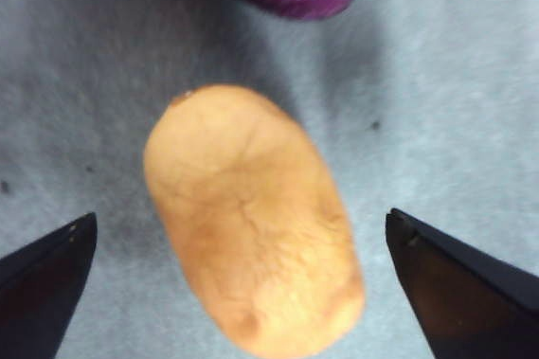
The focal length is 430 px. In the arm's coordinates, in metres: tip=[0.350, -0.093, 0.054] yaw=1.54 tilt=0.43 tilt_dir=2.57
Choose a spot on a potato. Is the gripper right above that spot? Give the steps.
Potato: at (253, 218)
Where the gripper would land: (242, 224)
Error right in the picture ~ 0.000 m
Error up in the picture ~ 0.005 m
Picture right, in the arm's axes = (cos(yaw), sin(yaw)) = (cos(1.54), sin(1.54)) = (0.031, 1.000)
Picture up, in the arm's axes = (-sin(yaw), cos(yaw)) = (-1.000, 0.031)
Move = error right * picture right + error up * picture up = 0.000 * (0.031, 1.000) + 0.005 * (-1.000, 0.031) = (-0.005, 0.000) m
Goal = tip + move = (0.350, -0.093) + (-0.005, 0.000) = (0.345, -0.093) m
Length of the move = sqrt((-0.005)**2 + 0.000**2) = 0.005 m
Lined up (within 0.02 m)? 0.005 < 0.02, so yes
